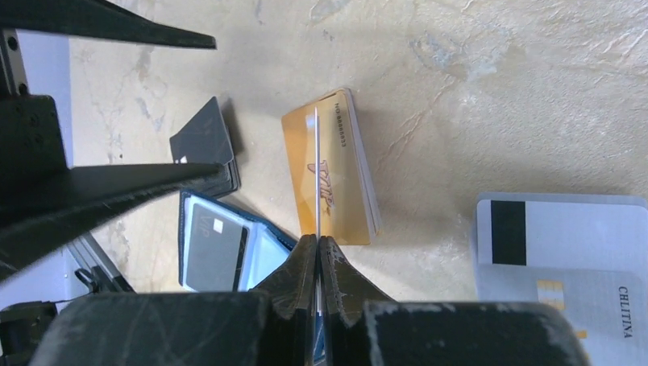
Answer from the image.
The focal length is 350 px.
Which is closer to where the photo was taken from, the silver-grey cards at (589, 236) or the gold card at (317, 164)?
=> the silver-grey cards
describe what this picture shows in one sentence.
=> a gripper with dark fingers is above a mottled beige surface holding a stack of gold cards, some silver-grey cards, a dark stack and a blue item with a grey panel.
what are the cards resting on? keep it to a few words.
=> a mottled beige surface
Camera-to-surface at (601, 134) range in m?
=> approx. 0.129 m
Which has more distance from the camera: the surface at (45, 43) or the surface at (629, 236)?
=> the surface at (45, 43)
Which is nearest the camera out of the black card at (203, 134) and the surface at (139, 125)?
=> the black card at (203, 134)
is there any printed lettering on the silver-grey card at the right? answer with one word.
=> yes
